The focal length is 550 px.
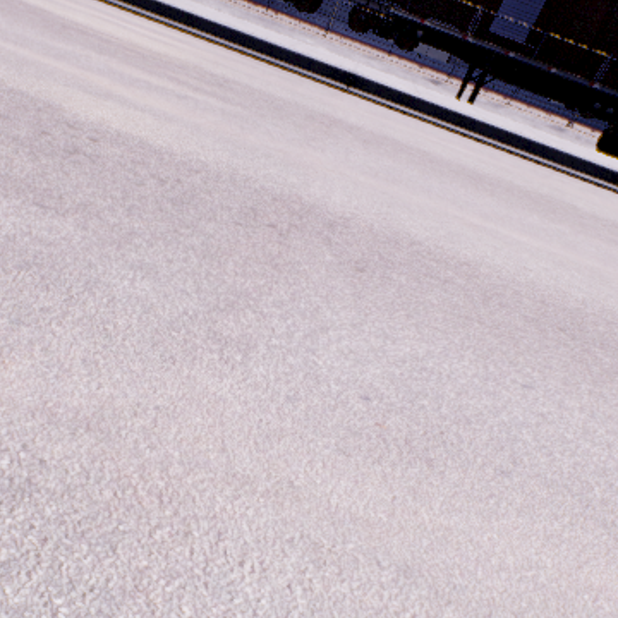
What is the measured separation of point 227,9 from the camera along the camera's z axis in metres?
17.5

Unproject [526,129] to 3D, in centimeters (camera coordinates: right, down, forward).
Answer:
(420, -346, 1184)

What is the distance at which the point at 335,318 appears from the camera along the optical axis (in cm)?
254

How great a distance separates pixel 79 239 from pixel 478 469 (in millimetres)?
1836

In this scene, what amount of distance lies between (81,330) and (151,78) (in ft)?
15.0

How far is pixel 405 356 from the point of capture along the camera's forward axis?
247 cm

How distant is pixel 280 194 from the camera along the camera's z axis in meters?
3.81

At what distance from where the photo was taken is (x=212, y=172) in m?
3.72

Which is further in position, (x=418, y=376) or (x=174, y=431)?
(x=418, y=376)

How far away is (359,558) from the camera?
1408 mm

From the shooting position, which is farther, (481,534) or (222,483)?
(481,534)

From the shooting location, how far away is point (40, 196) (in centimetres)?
253

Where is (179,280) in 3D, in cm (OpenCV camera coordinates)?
(-56, -11, 232)

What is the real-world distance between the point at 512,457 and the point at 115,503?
1.47m

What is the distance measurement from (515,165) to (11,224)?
26.8ft

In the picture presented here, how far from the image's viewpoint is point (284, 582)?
1.26 m

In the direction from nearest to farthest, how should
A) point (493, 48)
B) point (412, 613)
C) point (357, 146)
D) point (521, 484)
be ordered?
point (412, 613) < point (521, 484) < point (357, 146) < point (493, 48)

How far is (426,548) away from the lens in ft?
5.02

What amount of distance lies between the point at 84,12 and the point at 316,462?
326 inches

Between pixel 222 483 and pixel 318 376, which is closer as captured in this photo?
pixel 222 483

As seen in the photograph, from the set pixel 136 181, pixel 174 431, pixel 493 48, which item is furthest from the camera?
pixel 493 48

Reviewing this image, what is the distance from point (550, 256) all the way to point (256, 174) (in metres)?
2.56

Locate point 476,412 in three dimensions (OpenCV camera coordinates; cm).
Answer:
(66, 43, 227)
